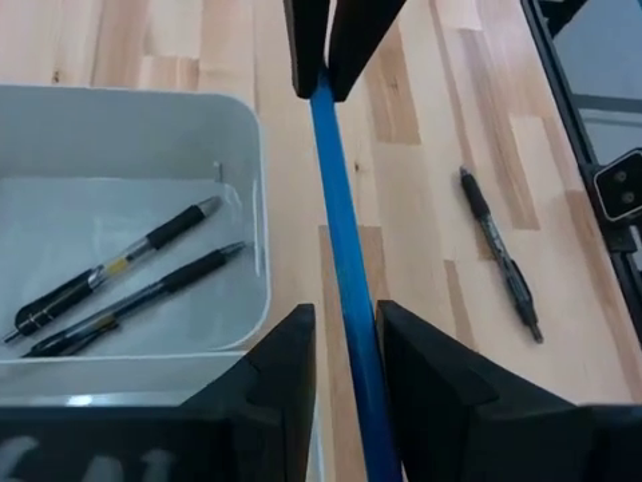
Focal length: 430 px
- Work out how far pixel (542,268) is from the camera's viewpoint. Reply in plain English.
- The z-distance from the camera to pixel (542,268) is 33.1 cm.
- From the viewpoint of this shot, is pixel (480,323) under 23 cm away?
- no
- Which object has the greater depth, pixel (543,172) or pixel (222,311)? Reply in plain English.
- Comparing pixel (222,311) and pixel (543,172), the more distant object is pixel (543,172).
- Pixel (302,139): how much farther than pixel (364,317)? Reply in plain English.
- The depth gap between pixel (364,317) and the farther pixel (302,139) is 23.8 cm.
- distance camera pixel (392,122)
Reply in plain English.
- In camera coordinates, pixel (392,122) has a depth of 36.0 cm.
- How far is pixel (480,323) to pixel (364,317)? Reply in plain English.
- The direct distance between pixel (480,323) and pixel (364,317) works out to 23.2 cm.
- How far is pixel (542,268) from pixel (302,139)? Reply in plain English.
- The distance from pixel (542,268) to pixel (302,139) is 20.6 cm.
